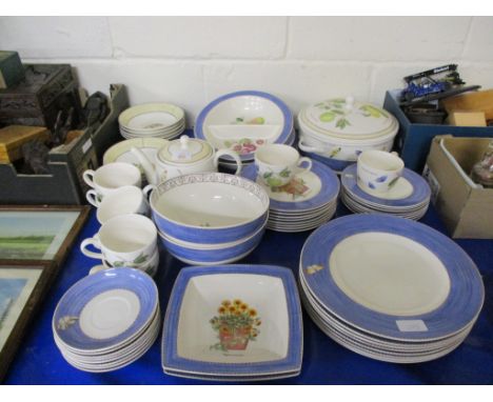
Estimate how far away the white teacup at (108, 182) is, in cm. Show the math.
Edge pixels: (85, 193), (141, 176)
Actual size ≈ 13.4 cm
Apparent size = √((141 - 85)² + (193 - 176)²) = 59 px
Focal length ≈ 370 px
Depth = focal length · actual size / apparent size = 370 · 13.4 / 59 = 84.0 cm
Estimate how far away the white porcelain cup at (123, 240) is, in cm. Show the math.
Edge pixels: (80, 244), (157, 244)
Actual size ≈ 14.4 cm
Apparent size = 157 - 80 = 77 px
Depth = focal length · actual size / apparent size = 370 · 14.4 / 77 = 69.2 cm
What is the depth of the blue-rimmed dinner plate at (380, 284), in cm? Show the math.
Edge pixels: (302, 248), (482, 308)
Actual size ≈ 32.7 cm
Apparent size = √((482 - 302)² + (308 - 248)²) = 190 px
Depth = focal length · actual size / apparent size = 370 · 32.7 / 190 = 63.7 cm
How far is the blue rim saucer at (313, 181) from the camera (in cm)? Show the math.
Edge pixels: (241, 176), (335, 172)
Actual size ≈ 20.6 cm
Apparent size = √((335 - 241)² + (176 - 172)²) = 94 px
Depth = focal length · actual size / apparent size = 370 · 20.6 / 94 = 81.1 cm
